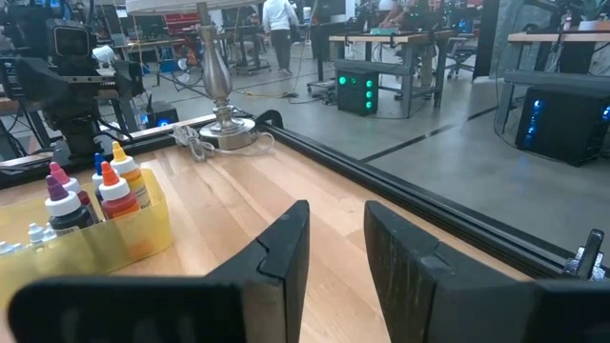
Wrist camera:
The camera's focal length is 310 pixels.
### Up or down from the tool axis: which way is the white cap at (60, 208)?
Down.

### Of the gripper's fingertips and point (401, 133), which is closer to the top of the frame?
Point (401, 133).

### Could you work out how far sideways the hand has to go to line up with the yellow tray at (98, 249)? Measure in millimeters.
231 millimetres left.

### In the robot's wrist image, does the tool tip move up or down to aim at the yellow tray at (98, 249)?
Down.

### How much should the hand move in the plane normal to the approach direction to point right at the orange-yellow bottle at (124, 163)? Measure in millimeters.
214 millimetres left and 58 millimetres down.

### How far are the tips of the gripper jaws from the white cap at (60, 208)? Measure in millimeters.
328 millimetres.

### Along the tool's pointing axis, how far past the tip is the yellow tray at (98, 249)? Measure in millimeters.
181 millimetres.

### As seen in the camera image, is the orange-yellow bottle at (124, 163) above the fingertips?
Yes.

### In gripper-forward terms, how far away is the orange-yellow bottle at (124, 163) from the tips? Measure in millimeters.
232 millimetres.

